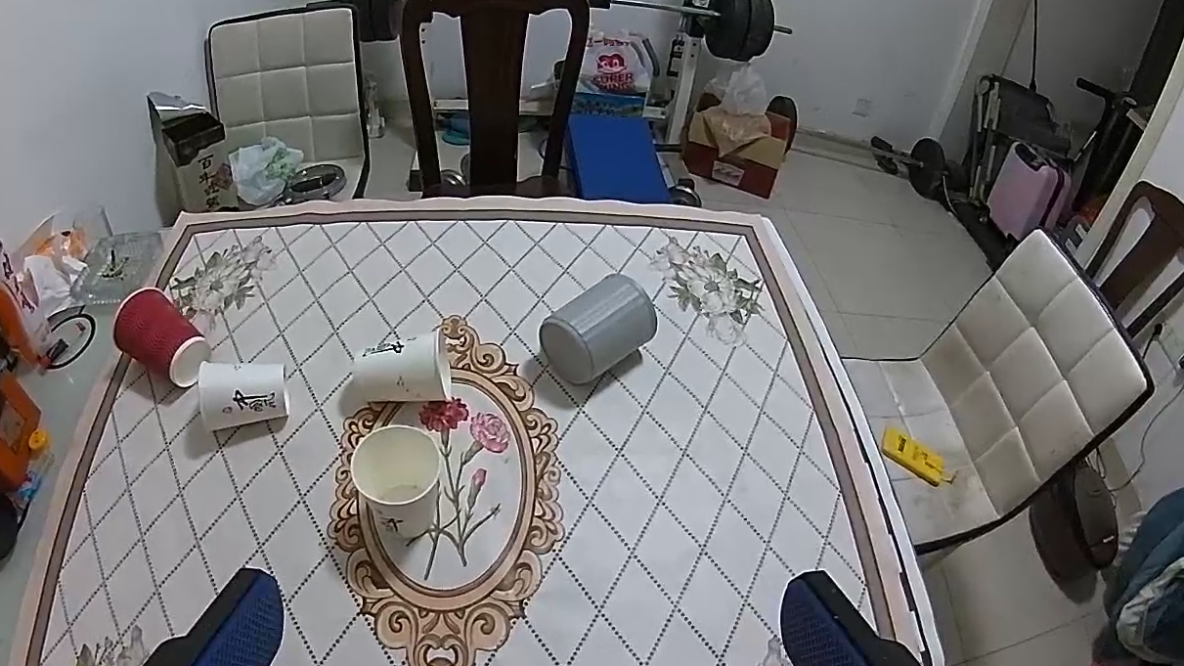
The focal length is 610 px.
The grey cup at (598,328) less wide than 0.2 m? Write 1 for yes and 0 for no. 1
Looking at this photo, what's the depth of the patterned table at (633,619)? ~0.492 m
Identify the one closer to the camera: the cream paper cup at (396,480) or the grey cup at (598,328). the cream paper cup
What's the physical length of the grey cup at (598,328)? ~0.134 m
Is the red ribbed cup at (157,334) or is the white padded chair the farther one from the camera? the white padded chair
